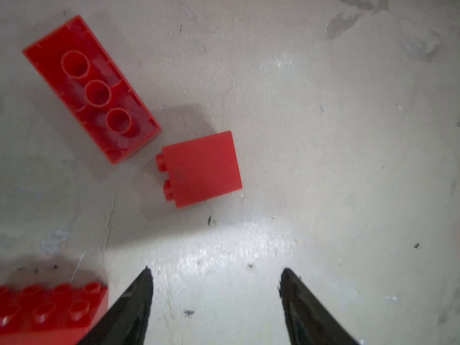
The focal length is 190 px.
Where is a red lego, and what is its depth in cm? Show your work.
Position in the image: (69, 56)
Edges: (68, 108), (120, 71)
Size in the image = √((120 − 68)² + (108 − 71)²) = 64 px
Physical size ≈ 3.1 cm
Depth = focal length × physical size ÷ size in the image = 190 × 3.1 ÷ 64 = 9.2 cm
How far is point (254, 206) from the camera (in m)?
0.15
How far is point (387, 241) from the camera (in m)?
0.18
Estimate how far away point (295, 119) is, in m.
0.15
